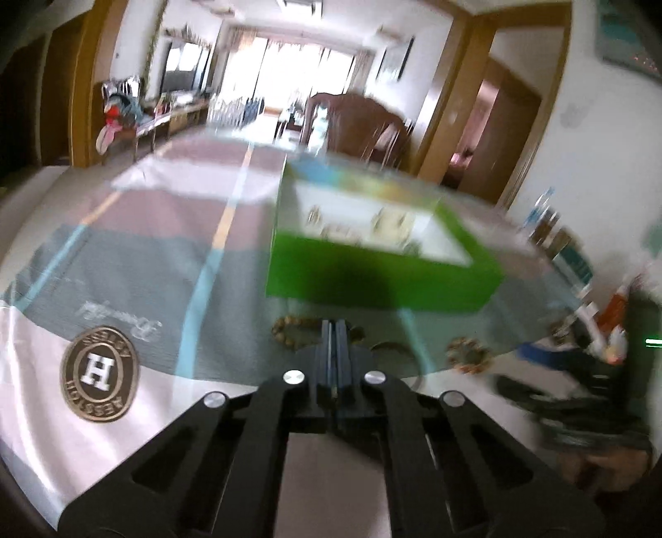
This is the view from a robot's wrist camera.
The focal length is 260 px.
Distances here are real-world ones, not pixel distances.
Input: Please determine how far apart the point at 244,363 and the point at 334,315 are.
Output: approximately 4 in
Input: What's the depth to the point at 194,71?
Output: approximately 127 in
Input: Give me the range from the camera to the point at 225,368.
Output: approximately 6 in
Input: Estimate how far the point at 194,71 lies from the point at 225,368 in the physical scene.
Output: approximately 211 in
